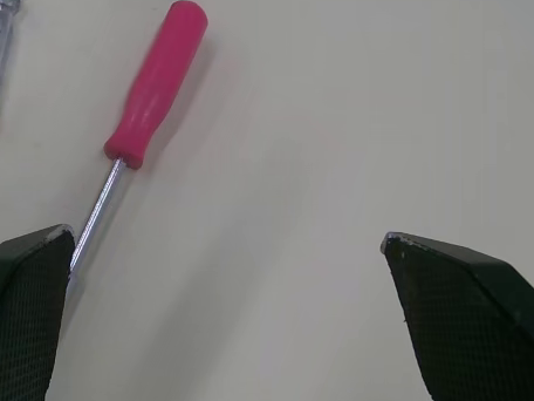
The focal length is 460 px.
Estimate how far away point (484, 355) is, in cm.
6.8
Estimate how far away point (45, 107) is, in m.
0.205
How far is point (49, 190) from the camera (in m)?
0.196
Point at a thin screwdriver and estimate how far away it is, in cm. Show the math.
Pixel: (153, 90)
Edge pixels: (112, 136), (144, 152)
Apparent size = √((144 − 112)² + (152 − 136)²) = 36 px
True size ≈ 1.5 cm
Depth = focal length × true size / apparent size = 460 × 1.5 / 36 = 19.2 cm
